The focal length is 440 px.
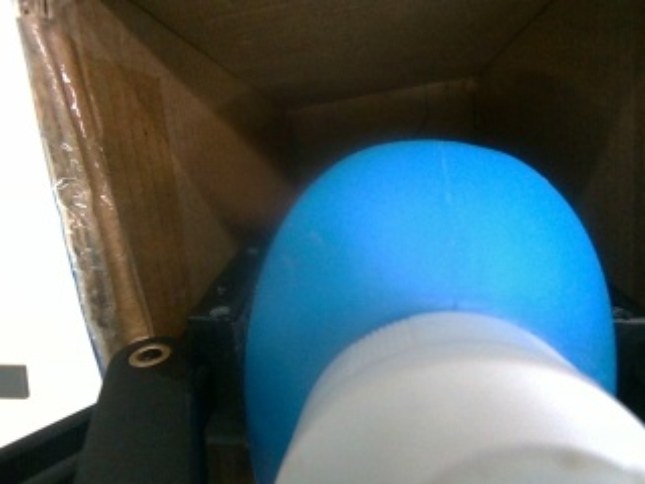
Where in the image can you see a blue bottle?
(424,251)

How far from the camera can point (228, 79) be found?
0.124 meters

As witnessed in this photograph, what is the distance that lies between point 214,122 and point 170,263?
45 millimetres

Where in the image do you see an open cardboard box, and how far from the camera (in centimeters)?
(373, 61), 14.3 centimeters

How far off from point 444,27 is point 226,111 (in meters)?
0.063

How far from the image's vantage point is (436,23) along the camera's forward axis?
11.2 cm

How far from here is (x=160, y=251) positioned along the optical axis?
8.1 cm

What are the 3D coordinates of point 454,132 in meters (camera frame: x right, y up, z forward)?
(0.063, 0.053, 0.204)

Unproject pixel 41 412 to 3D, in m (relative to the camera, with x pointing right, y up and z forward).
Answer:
(-0.169, -0.103, 0.274)

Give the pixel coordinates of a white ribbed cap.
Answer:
(464, 402)

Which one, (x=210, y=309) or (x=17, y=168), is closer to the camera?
(x=210, y=309)

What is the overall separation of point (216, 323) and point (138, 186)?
0.086 feet

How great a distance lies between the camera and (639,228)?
0.083 meters

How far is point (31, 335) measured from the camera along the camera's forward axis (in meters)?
0.268

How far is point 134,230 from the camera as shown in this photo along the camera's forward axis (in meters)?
0.072

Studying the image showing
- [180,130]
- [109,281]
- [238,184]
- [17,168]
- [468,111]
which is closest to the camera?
[109,281]

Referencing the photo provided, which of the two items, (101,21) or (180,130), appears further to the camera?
(180,130)

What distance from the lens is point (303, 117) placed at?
0.683 feet

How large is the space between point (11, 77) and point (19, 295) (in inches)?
4.76

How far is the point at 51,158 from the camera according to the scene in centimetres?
6.1
